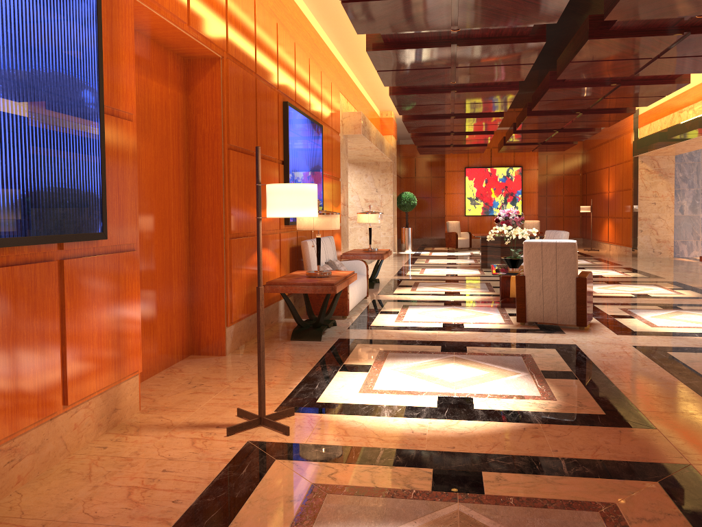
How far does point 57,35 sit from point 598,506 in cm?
330

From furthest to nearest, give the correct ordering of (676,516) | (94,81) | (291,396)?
(291,396), (94,81), (676,516)

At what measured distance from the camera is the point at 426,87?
33.7 ft

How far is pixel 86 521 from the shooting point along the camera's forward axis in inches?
99.0

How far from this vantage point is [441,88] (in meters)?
10.3

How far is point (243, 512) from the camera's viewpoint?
2.57 m

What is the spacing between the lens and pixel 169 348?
16.6 ft

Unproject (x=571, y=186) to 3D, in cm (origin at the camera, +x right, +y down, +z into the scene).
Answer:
(843, -199, 2323)

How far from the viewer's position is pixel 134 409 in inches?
152

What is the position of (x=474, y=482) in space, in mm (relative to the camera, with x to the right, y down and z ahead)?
(580, 1137, 2846)

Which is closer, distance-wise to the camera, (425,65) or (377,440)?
(377,440)

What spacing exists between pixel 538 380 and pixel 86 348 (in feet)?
10.3

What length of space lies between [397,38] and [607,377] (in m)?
4.64

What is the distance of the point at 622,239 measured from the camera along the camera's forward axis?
1778cm

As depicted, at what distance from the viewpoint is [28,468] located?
2.89m

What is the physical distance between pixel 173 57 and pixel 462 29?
137 inches

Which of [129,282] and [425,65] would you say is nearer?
[129,282]

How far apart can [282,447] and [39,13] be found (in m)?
2.47

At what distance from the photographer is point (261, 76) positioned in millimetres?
6325

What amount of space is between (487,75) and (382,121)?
852 centimetres

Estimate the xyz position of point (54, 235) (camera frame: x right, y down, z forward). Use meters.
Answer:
(-1.43, -0.02, 2.93)

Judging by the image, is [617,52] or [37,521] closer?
[37,521]

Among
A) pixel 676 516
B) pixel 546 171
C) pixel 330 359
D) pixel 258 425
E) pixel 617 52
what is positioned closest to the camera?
pixel 676 516
